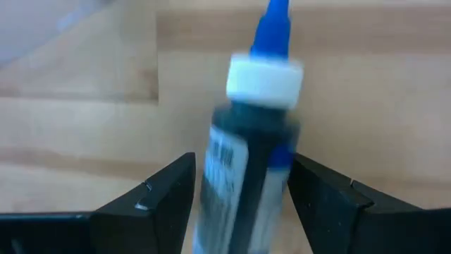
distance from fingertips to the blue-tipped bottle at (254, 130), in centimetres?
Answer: Close to 3.6 cm.
